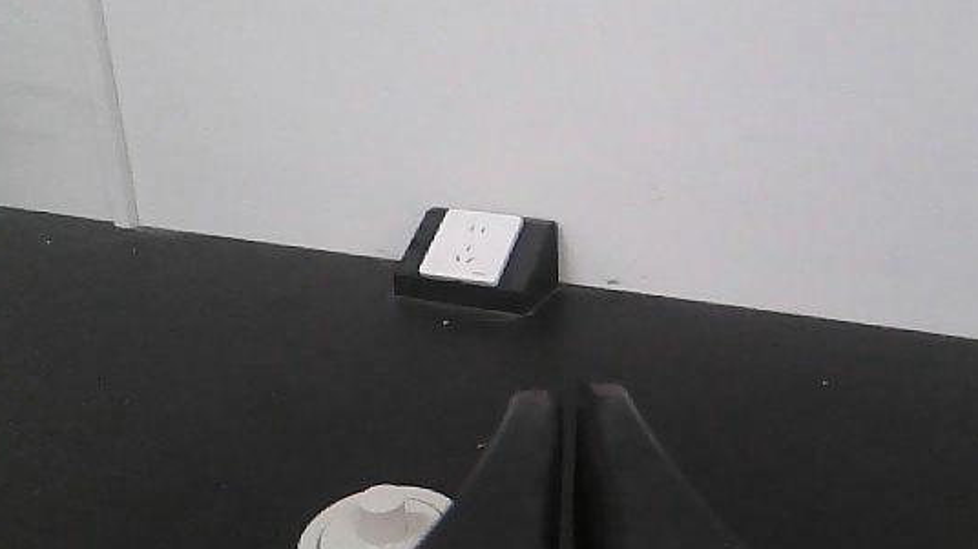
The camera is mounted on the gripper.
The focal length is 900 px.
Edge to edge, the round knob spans 0.9 in.
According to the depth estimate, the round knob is 16.6 in from the camera.
